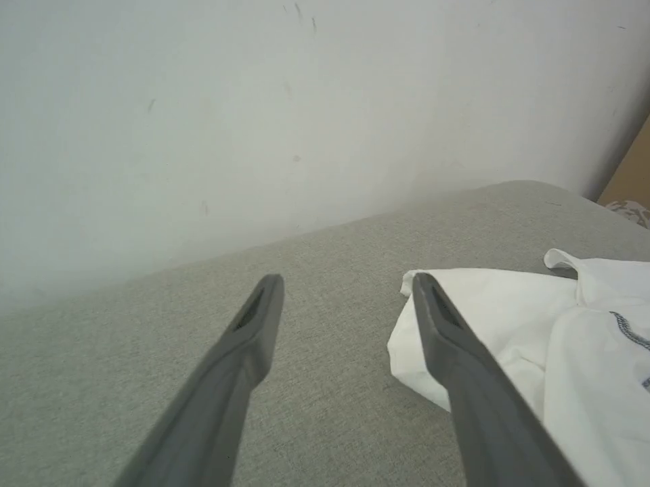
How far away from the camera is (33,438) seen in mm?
197

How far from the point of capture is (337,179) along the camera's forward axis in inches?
19.68

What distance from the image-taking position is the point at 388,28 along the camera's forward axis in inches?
15.51

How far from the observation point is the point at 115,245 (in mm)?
422

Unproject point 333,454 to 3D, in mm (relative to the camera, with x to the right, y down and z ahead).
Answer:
(5, 116, 186)

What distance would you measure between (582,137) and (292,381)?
0.876 m

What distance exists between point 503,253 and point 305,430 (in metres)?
0.267

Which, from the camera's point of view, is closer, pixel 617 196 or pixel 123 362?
pixel 123 362

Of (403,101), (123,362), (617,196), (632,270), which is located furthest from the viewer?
(617,196)

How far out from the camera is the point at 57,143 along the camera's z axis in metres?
0.336

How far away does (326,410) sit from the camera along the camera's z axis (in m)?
0.205

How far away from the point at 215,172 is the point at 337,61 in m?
0.199

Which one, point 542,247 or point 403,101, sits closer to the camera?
point 542,247

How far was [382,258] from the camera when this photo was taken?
1.097 ft

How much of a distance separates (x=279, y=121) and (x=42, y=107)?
0.225 m

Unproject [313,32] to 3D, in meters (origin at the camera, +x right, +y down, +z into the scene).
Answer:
(-0.013, -0.236, 0.365)

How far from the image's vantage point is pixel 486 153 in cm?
60.6

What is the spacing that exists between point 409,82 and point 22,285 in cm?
53.8

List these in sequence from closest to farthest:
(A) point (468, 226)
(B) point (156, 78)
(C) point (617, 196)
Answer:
1. (B) point (156, 78)
2. (A) point (468, 226)
3. (C) point (617, 196)

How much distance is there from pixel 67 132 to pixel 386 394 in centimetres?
37.0

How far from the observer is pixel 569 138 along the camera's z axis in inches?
27.65

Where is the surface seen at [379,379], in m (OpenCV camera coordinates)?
(0.036, 0.090, 0.221)

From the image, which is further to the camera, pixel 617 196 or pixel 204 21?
pixel 617 196
